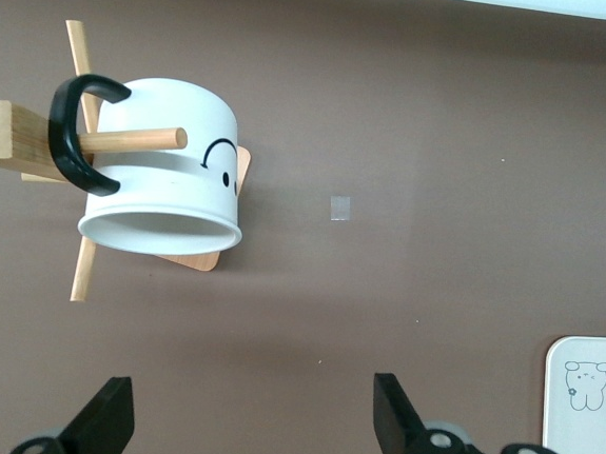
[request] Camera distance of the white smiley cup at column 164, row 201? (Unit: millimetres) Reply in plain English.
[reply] The distance between the lens and the white smiley cup at column 164, row 201 is 213 millimetres.
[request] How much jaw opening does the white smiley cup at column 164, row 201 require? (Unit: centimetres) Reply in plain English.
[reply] The white smiley cup at column 164, row 201 is roughly 9.9 centimetres across.
